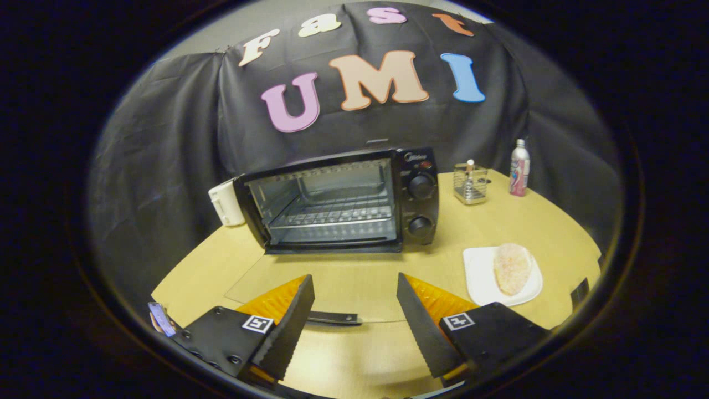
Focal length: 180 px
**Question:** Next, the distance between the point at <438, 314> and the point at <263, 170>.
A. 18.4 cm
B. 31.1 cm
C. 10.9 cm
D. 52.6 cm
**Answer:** B

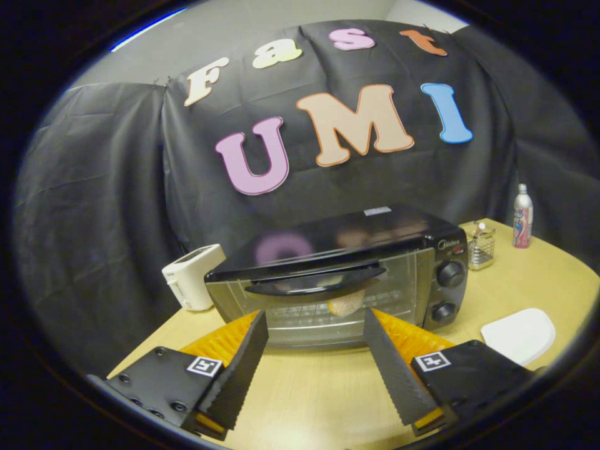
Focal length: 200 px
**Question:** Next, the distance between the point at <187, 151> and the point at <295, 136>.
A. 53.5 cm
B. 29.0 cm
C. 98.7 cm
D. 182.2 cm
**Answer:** A

